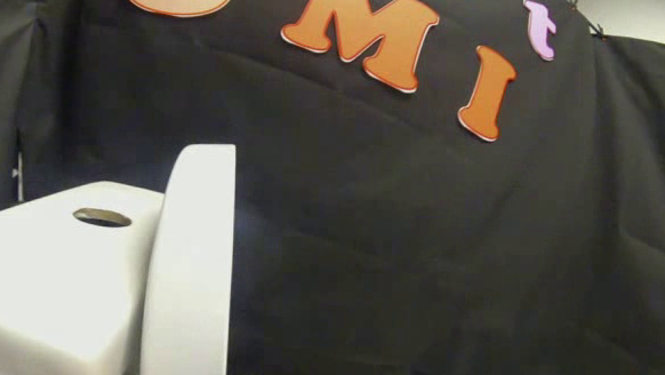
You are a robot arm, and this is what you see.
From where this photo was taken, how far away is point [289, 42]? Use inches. 37.8 in
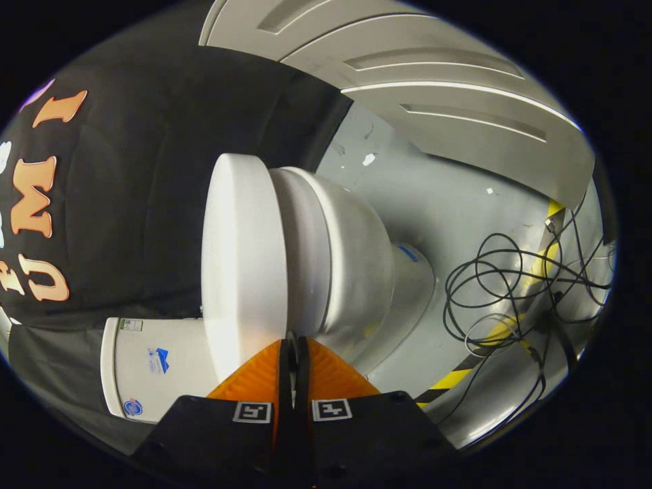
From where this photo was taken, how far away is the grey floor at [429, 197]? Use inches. 19.9 in
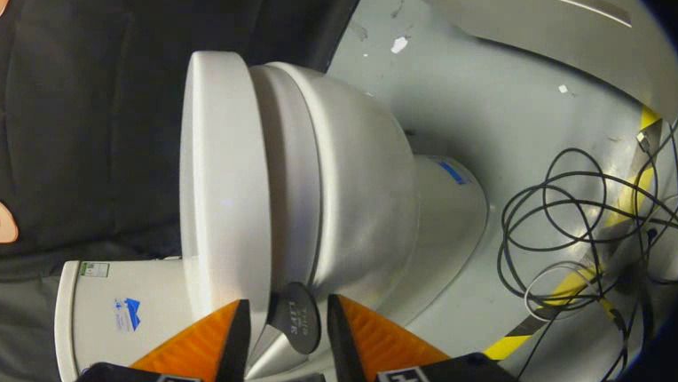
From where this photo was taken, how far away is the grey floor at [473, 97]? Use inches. 18.6 in
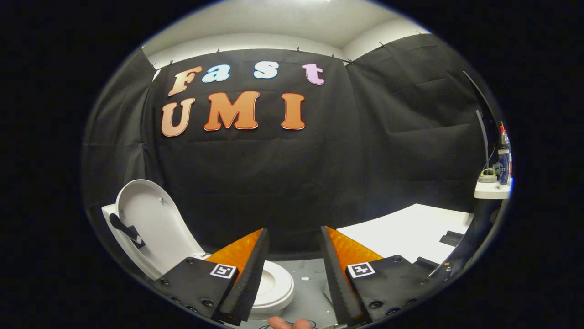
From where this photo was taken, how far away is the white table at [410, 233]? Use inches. 14.9 in
